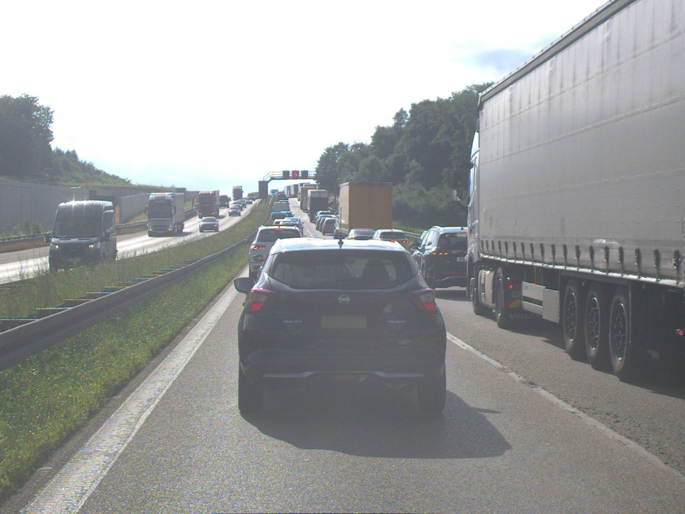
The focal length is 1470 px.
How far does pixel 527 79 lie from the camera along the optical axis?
861 inches

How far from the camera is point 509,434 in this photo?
36.8 ft

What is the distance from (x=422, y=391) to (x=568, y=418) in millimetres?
1266

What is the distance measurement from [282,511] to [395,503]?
712 mm

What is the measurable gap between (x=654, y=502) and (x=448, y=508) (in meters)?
1.18

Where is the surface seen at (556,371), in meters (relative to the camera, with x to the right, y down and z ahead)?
(2.40, 1.27, 16.50)

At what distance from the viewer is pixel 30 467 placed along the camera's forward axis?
887cm

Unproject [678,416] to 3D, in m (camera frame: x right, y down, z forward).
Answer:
(2.85, 1.34, 12.51)

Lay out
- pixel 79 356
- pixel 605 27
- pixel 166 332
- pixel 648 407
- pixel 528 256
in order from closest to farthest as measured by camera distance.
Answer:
pixel 648 407 → pixel 79 356 → pixel 605 27 → pixel 166 332 → pixel 528 256

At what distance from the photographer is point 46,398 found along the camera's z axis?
1106 cm

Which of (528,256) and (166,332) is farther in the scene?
(528,256)

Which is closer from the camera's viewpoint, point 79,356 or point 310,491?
point 310,491

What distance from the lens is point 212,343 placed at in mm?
20114

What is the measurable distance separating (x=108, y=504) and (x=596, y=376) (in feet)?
28.6

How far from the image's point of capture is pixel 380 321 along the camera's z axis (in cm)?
1176

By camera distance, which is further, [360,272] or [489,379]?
[489,379]

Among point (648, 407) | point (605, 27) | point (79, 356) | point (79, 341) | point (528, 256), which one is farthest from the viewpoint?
point (528, 256)

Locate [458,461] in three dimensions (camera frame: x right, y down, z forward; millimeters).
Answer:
(778, 1364, 9856)

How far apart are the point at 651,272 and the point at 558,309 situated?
542 cm

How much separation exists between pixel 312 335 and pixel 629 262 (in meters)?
4.64

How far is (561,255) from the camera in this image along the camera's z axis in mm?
19070

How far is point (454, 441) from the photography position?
424 inches

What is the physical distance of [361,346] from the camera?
11.6m
